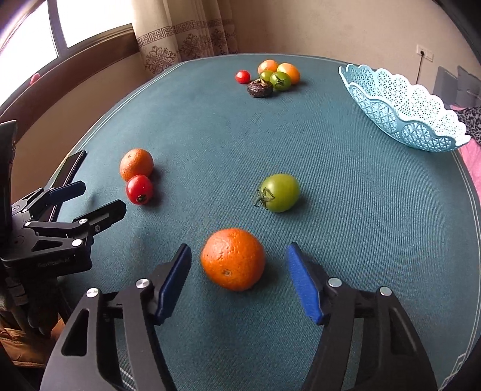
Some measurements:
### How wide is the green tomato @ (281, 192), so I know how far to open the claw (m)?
Roughly 0.030m.

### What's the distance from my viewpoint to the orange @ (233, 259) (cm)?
Looks like 9.5cm.

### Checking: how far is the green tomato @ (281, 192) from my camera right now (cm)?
Estimated at 12.4cm.

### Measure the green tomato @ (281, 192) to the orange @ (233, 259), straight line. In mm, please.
I get 57mm.

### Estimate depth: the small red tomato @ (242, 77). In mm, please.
Looks like 280mm.

